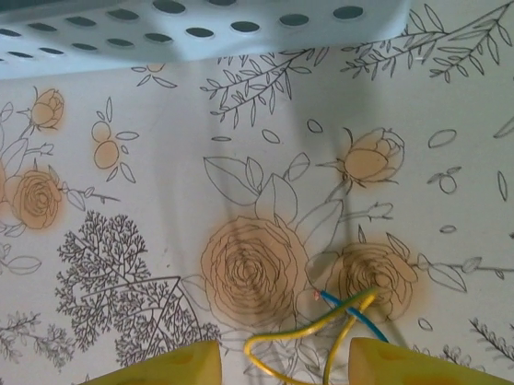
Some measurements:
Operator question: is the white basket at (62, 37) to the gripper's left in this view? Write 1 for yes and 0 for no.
1
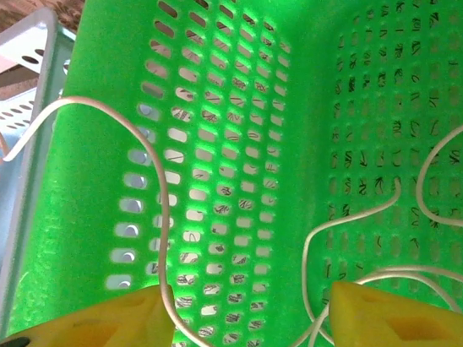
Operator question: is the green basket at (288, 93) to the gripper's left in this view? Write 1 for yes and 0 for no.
0
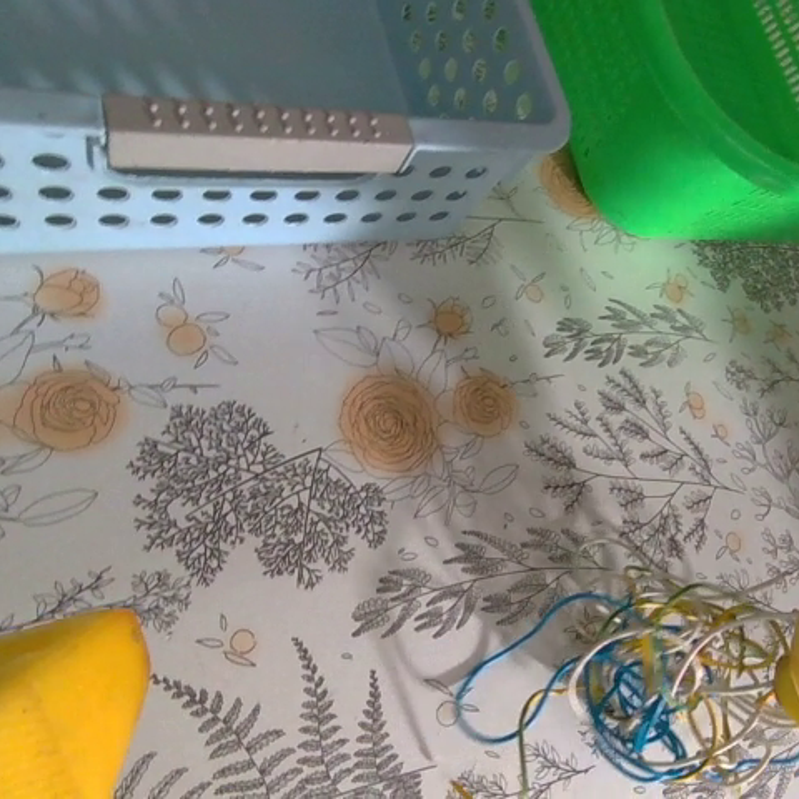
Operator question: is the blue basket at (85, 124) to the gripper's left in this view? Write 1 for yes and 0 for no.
1
